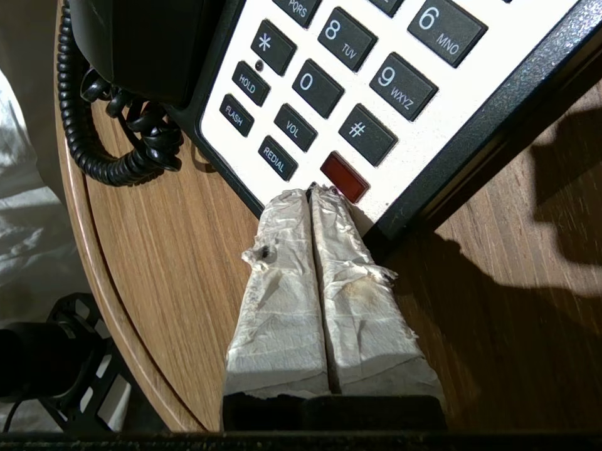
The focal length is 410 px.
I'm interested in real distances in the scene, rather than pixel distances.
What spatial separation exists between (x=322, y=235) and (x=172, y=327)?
0.164 meters

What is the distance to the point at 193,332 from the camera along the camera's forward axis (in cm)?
22.4

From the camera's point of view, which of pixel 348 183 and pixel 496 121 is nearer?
pixel 496 121

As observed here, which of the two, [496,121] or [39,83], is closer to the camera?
[496,121]

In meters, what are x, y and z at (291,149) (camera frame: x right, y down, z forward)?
(-0.003, -0.024, 0.127)

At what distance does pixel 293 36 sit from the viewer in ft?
0.379

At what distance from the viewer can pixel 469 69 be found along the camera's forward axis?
0.297ft

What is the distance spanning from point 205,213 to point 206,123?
66 mm

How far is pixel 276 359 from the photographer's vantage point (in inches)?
2.83

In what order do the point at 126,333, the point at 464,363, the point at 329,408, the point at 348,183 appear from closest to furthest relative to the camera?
the point at 329,408
the point at 348,183
the point at 464,363
the point at 126,333

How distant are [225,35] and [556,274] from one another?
0.413ft

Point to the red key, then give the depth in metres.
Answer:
(344,178), 0.117 metres

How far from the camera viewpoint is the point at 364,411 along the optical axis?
0.063 m

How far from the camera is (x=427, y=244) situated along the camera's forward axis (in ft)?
0.479

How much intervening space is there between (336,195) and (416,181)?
0.076ft

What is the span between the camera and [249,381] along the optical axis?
6.9cm

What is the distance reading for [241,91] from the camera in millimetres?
134

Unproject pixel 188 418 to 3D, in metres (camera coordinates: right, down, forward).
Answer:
(-0.066, 0.113, 0.234)
